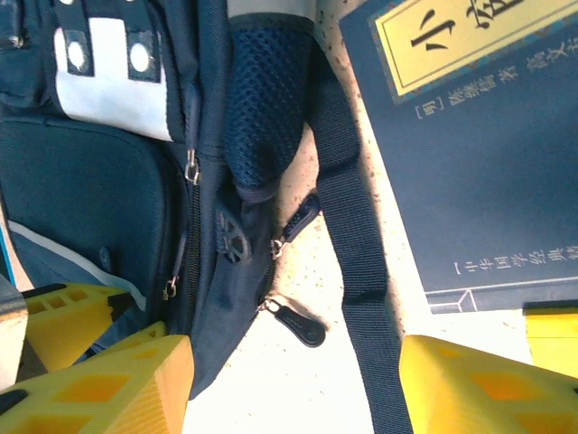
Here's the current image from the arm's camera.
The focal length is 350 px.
I'm wondering how far point (389,87) is from the navy book near (488,163). (in cm)
Answer:
roughly 4.6 cm
How far back is point (172,89) relative to point (450,146), as seen by the camera (cm)?
Answer:
Estimated 5.0 cm.
What depth does the camera see the navy book near (488,163) at (cm)?
Answer:
11.9 cm from the camera.
Compute the depth difference, point (389,87) minus point (530,68). (in cm)
Answer:
That's about 2.8 cm.
If I'm looking through this camera, how far away is point (362,323) (cm)?
Answer:
17.0 cm or so.
Not the pixel distance, the real one: how far is point (362,323) from point (426,91) (cm)?
Answer:
Straight line: 10.6 cm.
Please report the distance between the lens and point (426,91). (in cm)
Answer:
I'd estimate 12.7 cm.
Could you estimate how far point (513,353) is from the camera (cm)?
Answer:
I'd estimate 13.5 cm.
